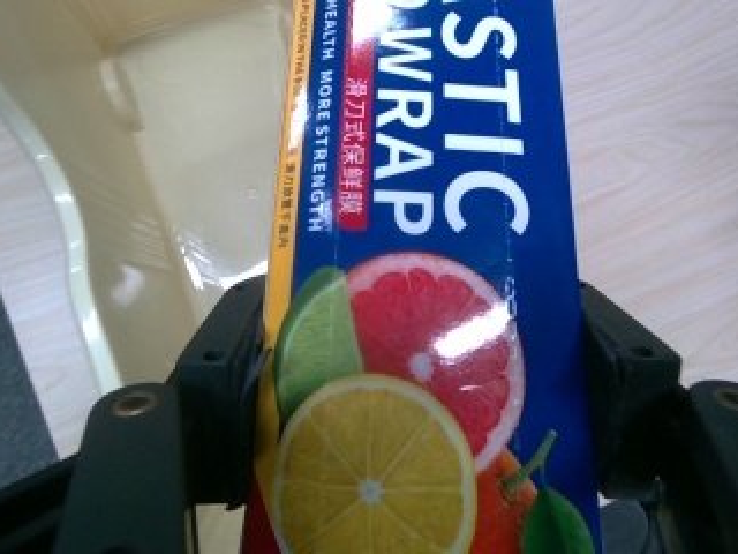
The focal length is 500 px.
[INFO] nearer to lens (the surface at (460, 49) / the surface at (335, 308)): the surface at (335, 308)
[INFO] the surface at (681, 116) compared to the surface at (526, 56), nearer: the surface at (526, 56)
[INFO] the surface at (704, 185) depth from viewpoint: 0.43 m
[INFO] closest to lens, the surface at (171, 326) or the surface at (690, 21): the surface at (171, 326)
